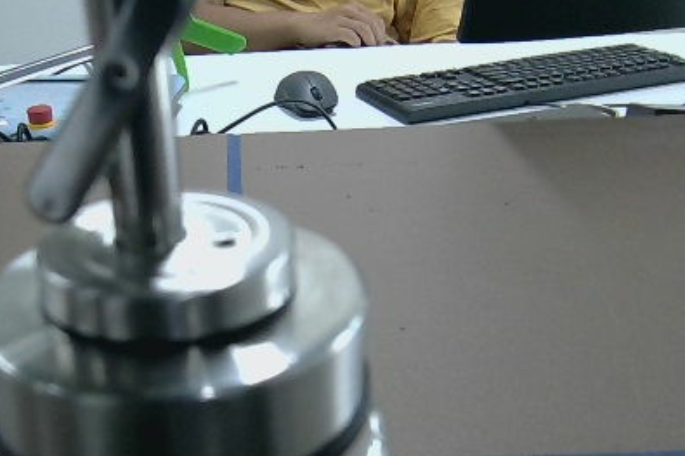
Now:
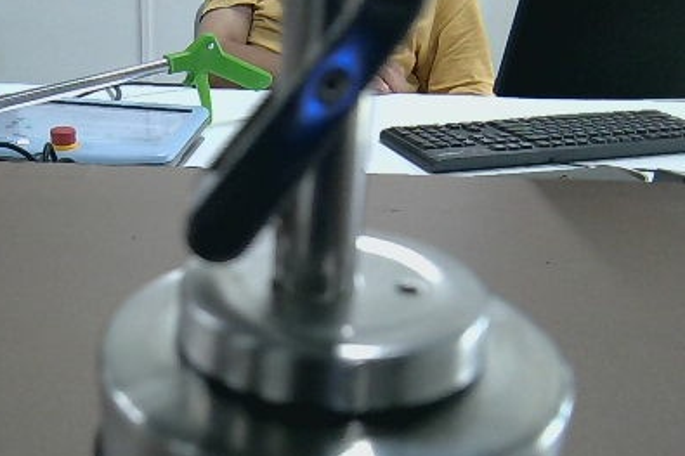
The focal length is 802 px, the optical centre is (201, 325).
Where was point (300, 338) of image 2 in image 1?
moved
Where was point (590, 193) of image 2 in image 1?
[553, 133]
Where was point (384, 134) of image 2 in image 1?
[359, 89]
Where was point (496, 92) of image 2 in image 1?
[461, 39]
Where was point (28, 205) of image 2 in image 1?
[2, 185]
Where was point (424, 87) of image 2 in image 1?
[405, 38]
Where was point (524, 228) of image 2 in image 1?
[485, 172]
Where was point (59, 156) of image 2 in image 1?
[34, 135]
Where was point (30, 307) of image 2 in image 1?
hidden
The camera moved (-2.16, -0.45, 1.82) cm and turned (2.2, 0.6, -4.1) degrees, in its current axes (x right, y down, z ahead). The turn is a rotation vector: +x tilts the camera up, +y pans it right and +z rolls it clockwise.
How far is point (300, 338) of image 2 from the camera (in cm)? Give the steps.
Match in image 1: it moved, so can't triangulate
Depth ~ 13.9 cm
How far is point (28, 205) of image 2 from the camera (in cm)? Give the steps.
Match in image 1: (2, 185)
Lens distortion: small
Corrected for the turn = (2, 185) rotated by (-2.2, -0.6, 4.1) degrees = (4, 202)
Disparity in x = 4 - 28 = -24 px
Pixels from centre = 4 - 201 = -197 px
Depth = (focal length * move right - pixels from centre * move ahead) / disparity = (802 * (-2.16) - (-197) * 1.82) / (-24) = (-1732.32 - (-358.54)) / (-24) = -1373.78 / (-24) = 57.2 cm
